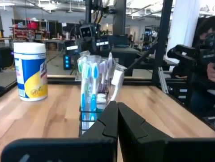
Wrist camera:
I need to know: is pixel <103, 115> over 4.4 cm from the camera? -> yes
